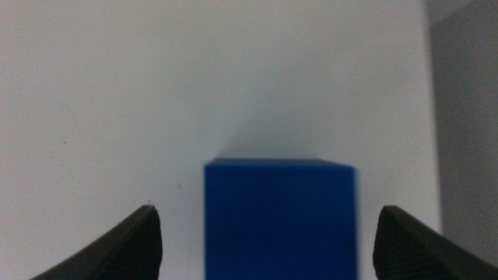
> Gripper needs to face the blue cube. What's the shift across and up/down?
Right: 0.4 centimetres / up: 0.3 centimetres
